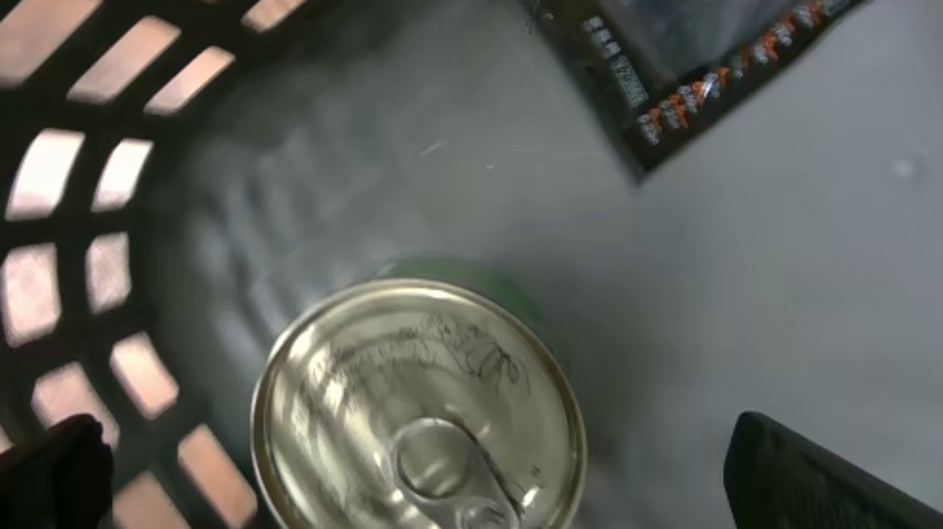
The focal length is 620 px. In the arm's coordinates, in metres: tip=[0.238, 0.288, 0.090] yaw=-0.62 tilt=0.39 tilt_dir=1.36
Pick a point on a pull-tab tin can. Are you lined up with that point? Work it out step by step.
Pull-tab tin can: pixel (420, 447)
Going straight down, the gripper lands at: (440, 373)
Offset right in the picture ≈ -0.004 m
Offset up in the picture ≈ -0.017 m
Picture right, in the arm's axes = (cos(yaw), sin(yaw)) = (cos(-0.62), sin(-0.62)) = (0.814, -0.581)
Picture up, in the arm's axes = (-sin(yaw), cos(yaw)) = (0.581, 0.814)
Move = offset right × picture right + offset up × picture up = -0.004 × (0.814, -0.581) + (-0.017) × (0.581, 0.814) = (-0.013, -0.012) m
New position = tip + move = (0.238, 0.288) + (-0.013, -0.012) = (0.225, 0.276) m
Length of the move = √((-0.013)² + (-0.012)²) = 0.018 m
Lined up (within 0.02 m)? 0.018 < 0.02, so yes
